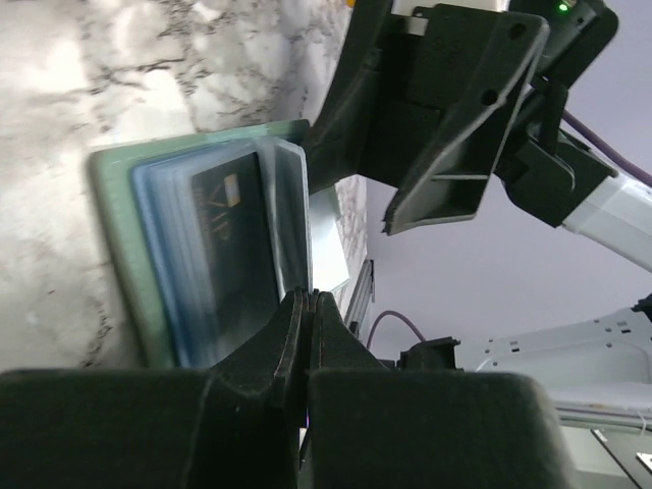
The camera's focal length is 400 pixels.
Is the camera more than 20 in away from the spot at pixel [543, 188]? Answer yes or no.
No.
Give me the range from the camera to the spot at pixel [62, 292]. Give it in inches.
Approximately 3.8 in.
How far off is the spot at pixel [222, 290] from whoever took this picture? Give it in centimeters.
Approximately 14.0 cm.
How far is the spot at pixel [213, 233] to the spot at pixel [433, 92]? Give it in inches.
Approximately 6.0 in.
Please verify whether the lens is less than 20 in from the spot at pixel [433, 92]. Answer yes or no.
Yes.
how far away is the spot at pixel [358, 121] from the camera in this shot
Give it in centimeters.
Approximately 22.8 cm.
